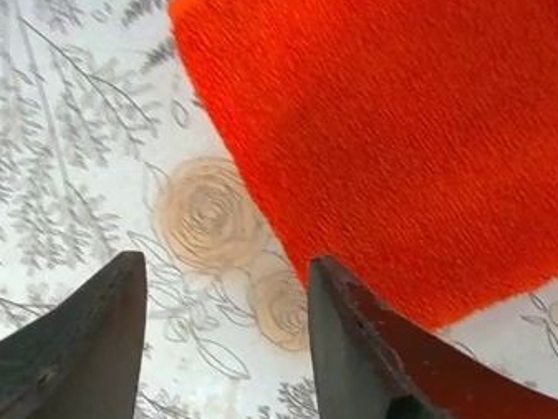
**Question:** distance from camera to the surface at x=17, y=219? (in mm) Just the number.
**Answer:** 260

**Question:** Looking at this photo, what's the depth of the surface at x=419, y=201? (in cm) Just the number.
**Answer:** 20.9

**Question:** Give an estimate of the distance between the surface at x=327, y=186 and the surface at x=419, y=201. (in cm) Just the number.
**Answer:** 2.7

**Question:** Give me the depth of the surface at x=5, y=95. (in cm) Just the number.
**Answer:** 25.8

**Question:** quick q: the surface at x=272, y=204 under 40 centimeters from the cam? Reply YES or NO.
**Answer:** YES

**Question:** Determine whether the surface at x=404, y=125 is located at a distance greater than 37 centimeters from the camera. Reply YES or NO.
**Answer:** NO

